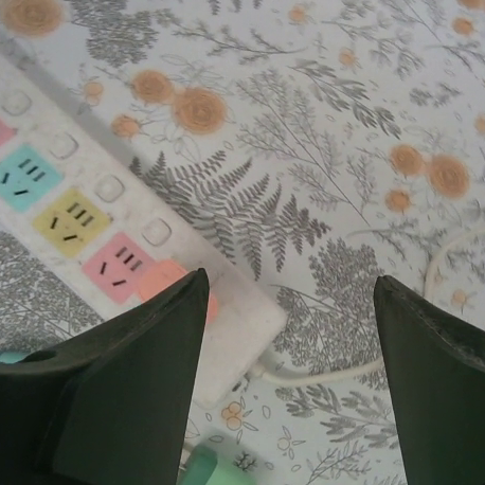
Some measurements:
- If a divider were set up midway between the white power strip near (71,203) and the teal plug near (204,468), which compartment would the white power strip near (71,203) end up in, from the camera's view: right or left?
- left
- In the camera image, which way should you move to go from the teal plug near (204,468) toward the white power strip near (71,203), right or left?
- left
